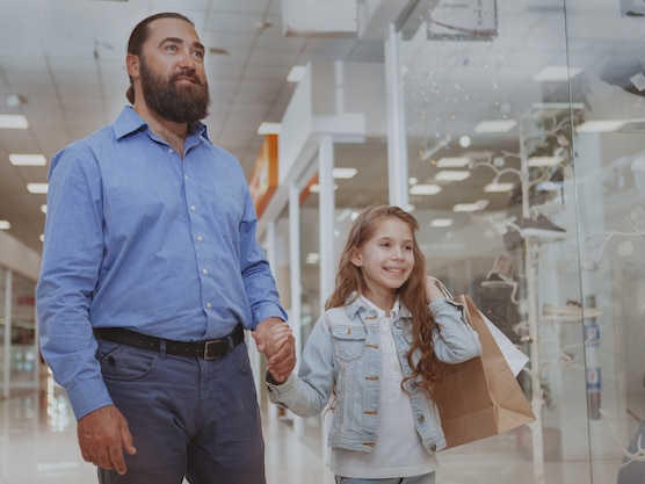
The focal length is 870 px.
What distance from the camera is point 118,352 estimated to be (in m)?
1.64

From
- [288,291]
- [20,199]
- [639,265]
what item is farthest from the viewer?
[20,199]

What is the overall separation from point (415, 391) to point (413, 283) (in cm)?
27

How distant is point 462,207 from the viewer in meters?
4.83

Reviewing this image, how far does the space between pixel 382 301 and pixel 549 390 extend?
359 cm

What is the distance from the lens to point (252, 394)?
1803mm

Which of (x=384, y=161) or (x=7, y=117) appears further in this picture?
(x=7, y=117)

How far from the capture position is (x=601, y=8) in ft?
11.2

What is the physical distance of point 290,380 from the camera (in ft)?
6.38

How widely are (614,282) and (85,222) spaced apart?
11.3 feet

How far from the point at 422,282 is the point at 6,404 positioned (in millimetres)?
13613

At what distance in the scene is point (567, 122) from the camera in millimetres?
4735

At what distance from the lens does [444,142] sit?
189 inches

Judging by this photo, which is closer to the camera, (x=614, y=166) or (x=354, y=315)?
(x=354, y=315)

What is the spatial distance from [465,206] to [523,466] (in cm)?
142

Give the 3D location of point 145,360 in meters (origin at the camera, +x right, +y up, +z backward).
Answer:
(-0.33, -0.22, -1.65)

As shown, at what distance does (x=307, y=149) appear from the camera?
22.7 ft

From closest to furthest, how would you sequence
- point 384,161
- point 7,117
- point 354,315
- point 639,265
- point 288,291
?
point 354,315 < point 639,265 < point 384,161 < point 7,117 < point 288,291

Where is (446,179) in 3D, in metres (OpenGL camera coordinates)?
(0.68, 0.35, -4.85)

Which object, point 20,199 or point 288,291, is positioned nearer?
point 288,291

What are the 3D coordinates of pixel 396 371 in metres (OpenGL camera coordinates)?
(0.18, -0.32, -2.15)

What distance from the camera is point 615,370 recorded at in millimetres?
5360

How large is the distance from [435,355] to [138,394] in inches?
31.4
